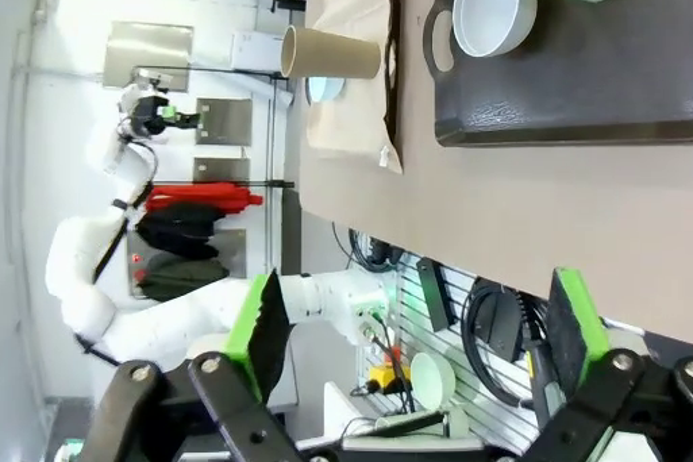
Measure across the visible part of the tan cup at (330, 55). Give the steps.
True size ~ 7.0 cm
Endpoints: (328, 76), (334, 34)
Size in pixels = sqrt((334 - 328)**2 + (76 - 34)**2) = 42 px
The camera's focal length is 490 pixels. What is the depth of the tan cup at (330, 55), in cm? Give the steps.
Distance from the camera = focal length * true size / size in pixels = 490 * 7.0 / 42 = 81.7 cm
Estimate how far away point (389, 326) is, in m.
1.074
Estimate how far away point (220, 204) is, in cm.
410.0
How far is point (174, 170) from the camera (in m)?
4.035
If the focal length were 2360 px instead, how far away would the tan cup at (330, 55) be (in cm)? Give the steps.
Distance from the camera = focal length * true size / size in pixels = 2360 * 7.0 / 42 = 393.3 cm
